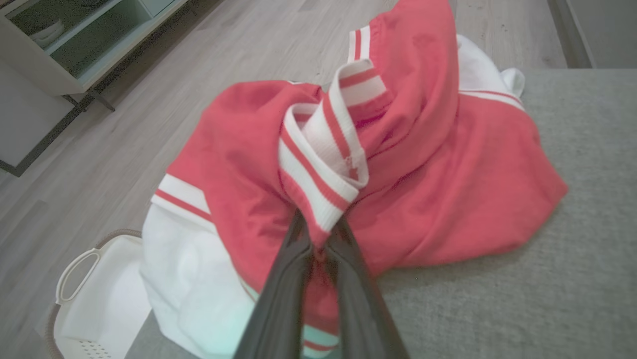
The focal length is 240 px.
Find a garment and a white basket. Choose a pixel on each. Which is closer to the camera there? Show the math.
Garment: pixel (403, 151), depth ~ 9.9 cm
White basket: pixel (98, 317), depth ~ 45.7 cm
Depths: 9.9 < 45.7
Closer to the camera: garment
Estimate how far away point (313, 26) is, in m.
1.071
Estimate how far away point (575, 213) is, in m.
0.099
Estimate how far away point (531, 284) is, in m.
0.090
